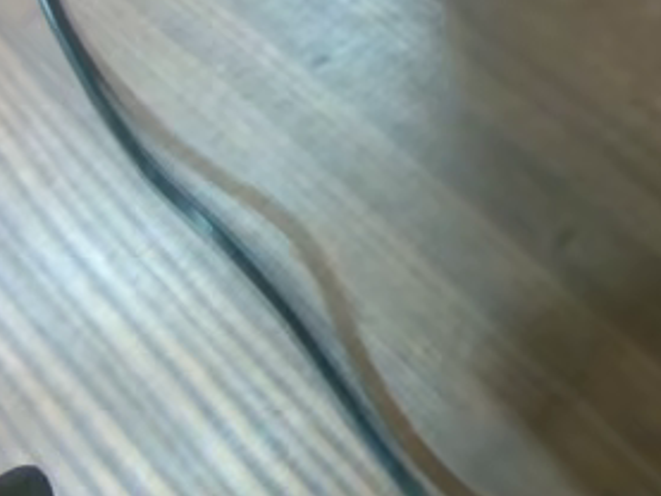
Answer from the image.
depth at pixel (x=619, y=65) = 12.1 cm.
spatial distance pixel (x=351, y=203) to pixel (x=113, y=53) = 7.0 cm.
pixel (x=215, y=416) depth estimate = 16.2 cm.
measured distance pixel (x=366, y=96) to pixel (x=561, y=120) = 3.8 cm.
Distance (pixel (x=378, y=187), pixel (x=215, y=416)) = 5.8 cm.
